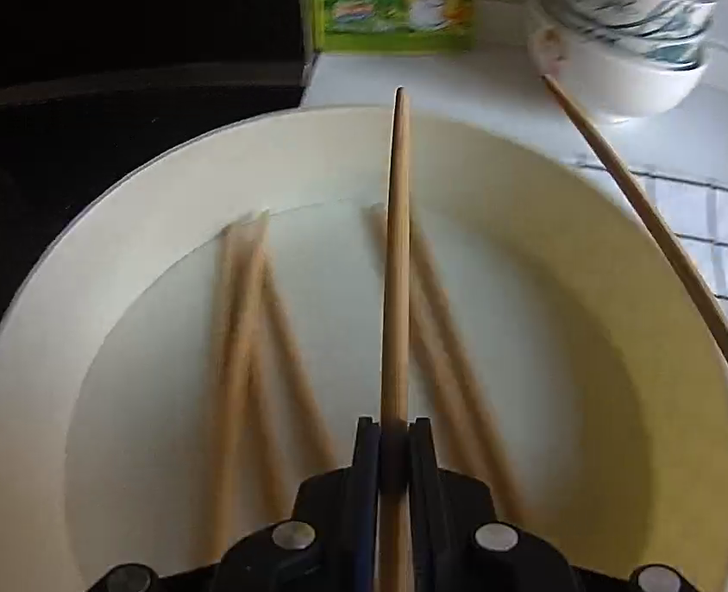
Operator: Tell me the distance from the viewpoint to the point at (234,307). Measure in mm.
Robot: Approx. 240 millimeters.
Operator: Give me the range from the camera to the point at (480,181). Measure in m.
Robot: Approx. 0.24 meters.
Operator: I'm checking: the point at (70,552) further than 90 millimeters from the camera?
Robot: Yep.
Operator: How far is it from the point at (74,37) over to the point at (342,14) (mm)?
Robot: Approx. 223 millimeters.
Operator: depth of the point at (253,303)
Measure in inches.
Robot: Approx. 9 inches.
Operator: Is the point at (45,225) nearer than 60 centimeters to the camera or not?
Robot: Yep.
